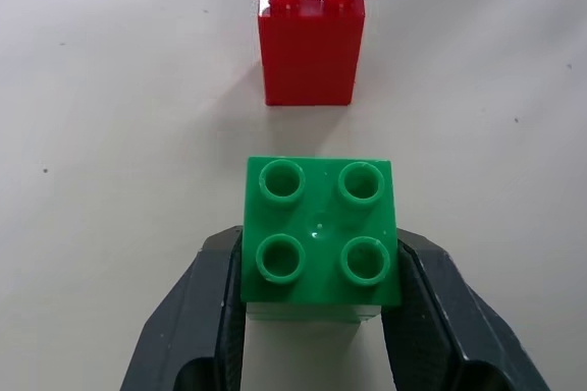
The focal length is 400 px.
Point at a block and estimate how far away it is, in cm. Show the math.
Location: (310, 14)
Endpoints: (260, 36), (361, 36)
Size in the image = 361 − 260 = 101 px
Physical size ≈ 3.2 cm
Depth = focal length × physical size / size in the image = 400 × 3.2 / 101 = 12.7 cm
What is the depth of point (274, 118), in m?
0.15
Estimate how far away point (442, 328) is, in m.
0.07
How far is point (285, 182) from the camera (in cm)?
8.7
